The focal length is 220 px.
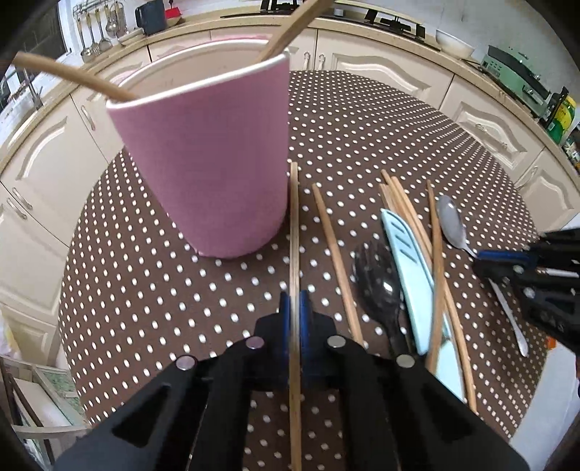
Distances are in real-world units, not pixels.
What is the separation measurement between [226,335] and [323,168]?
0.466 feet

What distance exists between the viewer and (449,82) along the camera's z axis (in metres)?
0.367

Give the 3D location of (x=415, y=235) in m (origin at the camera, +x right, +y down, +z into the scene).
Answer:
(0.085, -0.005, 0.137)

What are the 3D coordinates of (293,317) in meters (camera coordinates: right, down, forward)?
(0.001, 0.042, 0.118)

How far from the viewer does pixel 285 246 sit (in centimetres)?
14.1

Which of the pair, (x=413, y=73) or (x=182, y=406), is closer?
(x=182, y=406)

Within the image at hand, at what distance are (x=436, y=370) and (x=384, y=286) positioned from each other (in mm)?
61

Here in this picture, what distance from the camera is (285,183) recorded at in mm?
122

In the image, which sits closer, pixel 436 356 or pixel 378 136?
pixel 436 356

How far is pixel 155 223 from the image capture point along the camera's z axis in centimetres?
14.6

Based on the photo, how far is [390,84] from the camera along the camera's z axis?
471 mm

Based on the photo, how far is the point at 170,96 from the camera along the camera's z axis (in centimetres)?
4.4

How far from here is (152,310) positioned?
0.383 ft

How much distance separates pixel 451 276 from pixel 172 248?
0.200 meters

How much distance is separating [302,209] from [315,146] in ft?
0.238

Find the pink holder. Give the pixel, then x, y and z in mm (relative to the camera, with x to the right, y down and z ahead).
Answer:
(202,174), at (-32, -24, 73)

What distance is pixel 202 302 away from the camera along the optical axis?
0.400ft

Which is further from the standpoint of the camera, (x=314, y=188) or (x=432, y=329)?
(x=314, y=188)

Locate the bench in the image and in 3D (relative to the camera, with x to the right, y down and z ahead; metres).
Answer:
(145, 290), at (-0.097, 0.031, 0.122)
